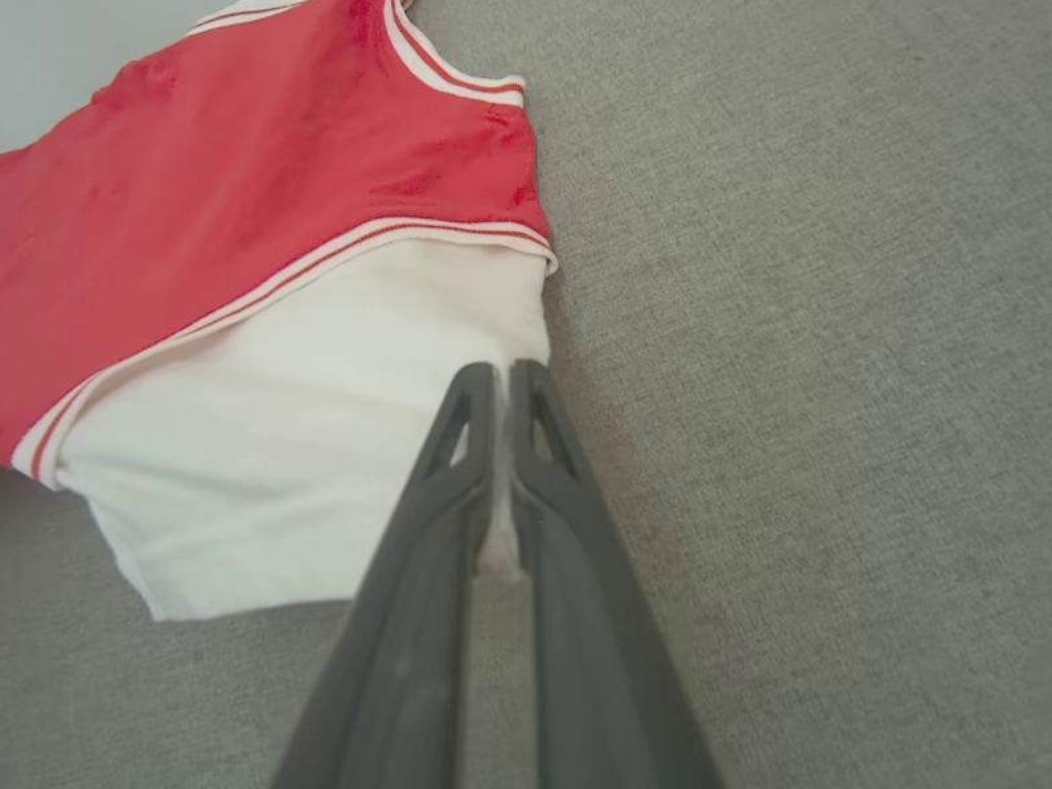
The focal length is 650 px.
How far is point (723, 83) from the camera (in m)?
0.22
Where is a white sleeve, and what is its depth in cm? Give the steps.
Position in the image: (299, 473)
Opposite edges: (111, 550), (544, 320)
Span in pixels = sqrt((544 - 111)^2 + (550 - 320)^2) = 490 px
Actual span ≈ 12.6 cm
Depth = focal length * actual span / span in pixels = 650 * 12.6 / 490 = 16.7 cm
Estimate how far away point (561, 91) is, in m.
0.24
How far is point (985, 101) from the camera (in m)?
0.18
